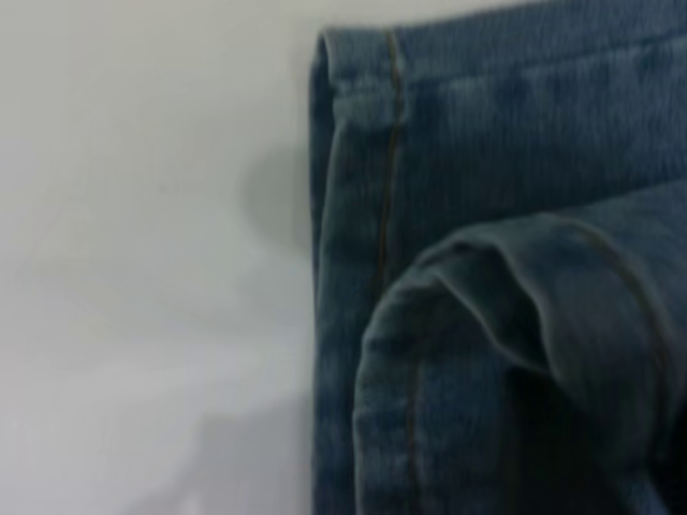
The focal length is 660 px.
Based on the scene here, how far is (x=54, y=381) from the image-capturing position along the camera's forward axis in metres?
0.162

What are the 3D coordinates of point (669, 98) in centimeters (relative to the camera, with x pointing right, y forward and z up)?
(8.0, 16.8, 4.2)

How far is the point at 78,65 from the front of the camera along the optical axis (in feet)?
0.568

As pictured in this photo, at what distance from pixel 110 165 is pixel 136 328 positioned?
4.2 cm

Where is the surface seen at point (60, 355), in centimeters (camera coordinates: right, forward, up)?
(-7.1, 16.3, -2.3)

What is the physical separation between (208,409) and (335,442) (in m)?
0.032

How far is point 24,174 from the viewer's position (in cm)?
16.9

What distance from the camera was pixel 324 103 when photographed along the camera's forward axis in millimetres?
172

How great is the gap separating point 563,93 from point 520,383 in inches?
3.40

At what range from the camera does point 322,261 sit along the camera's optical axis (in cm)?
16.6

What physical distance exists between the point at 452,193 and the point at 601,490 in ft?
0.312

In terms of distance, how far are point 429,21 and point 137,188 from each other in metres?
0.088

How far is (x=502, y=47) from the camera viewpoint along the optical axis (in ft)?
0.567

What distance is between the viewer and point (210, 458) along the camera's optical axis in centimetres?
16.0

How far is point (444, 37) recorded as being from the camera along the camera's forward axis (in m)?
0.174

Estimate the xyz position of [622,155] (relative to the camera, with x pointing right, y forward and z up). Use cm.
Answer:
(6.8, 16.8, 2.8)

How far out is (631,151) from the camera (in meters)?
0.168

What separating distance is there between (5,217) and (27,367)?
3.8cm
